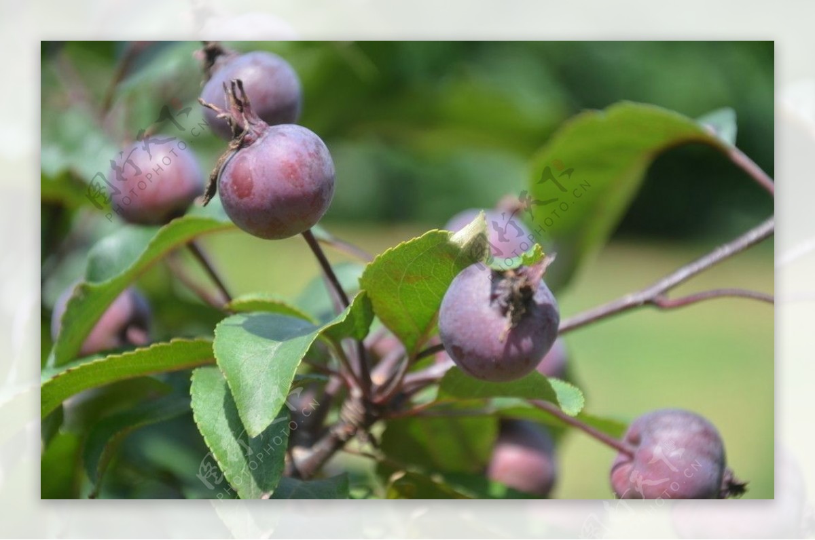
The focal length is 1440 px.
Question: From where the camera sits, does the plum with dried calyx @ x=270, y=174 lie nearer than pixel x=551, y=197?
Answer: yep

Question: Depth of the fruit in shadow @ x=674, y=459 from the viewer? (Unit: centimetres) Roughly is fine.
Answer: 33 cm

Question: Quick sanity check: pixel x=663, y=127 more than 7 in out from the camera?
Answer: yep

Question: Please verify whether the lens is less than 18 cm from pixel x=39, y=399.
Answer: nope

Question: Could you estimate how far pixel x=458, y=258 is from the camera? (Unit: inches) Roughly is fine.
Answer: 12 in

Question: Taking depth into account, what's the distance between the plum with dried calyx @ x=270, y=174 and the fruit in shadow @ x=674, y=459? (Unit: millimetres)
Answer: 113 mm

